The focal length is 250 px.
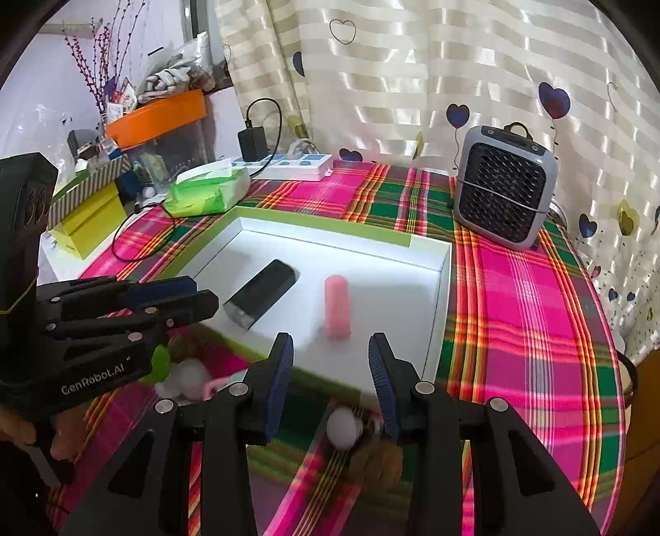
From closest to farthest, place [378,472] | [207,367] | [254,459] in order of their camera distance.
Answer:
[378,472], [254,459], [207,367]

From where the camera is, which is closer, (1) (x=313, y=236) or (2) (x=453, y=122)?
(1) (x=313, y=236)

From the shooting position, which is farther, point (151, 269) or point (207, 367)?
point (151, 269)

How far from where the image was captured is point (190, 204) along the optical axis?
1.111ft

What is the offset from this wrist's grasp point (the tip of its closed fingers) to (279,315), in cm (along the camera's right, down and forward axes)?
(-4.3, -0.4, 7.9)

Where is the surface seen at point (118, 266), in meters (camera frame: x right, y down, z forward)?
(-0.316, -0.014, 0.285)

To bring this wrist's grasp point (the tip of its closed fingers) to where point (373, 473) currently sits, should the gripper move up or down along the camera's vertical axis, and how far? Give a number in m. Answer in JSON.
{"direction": "down", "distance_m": 0.064}

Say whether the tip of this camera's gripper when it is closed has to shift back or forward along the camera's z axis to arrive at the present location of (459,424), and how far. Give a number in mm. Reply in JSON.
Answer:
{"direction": "back", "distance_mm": 72}

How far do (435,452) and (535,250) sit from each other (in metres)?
0.327

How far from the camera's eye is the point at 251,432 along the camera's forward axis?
0.063 metres

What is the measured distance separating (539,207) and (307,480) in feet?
1.043

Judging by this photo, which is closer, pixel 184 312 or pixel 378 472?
pixel 378 472

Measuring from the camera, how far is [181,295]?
13.3 centimetres

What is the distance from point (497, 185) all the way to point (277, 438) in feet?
1.019

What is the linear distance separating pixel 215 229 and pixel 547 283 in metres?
0.385

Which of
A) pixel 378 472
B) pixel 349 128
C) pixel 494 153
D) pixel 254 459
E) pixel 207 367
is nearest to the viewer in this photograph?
pixel 378 472

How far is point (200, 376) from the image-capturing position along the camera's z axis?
0.497ft

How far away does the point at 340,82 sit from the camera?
0.344 meters

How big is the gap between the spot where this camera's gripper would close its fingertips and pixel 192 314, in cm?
8.3

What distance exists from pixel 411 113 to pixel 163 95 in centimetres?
48.6

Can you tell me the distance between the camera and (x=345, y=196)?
358 millimetres

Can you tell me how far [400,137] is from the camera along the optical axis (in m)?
0.399

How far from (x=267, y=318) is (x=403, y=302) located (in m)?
0.115

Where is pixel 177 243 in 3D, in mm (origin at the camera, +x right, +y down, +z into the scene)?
(-209, -45, 304)

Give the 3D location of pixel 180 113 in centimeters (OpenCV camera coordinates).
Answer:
(-32.1, -35.3, 39.6)

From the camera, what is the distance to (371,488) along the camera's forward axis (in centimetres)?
9.8

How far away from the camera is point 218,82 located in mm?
441
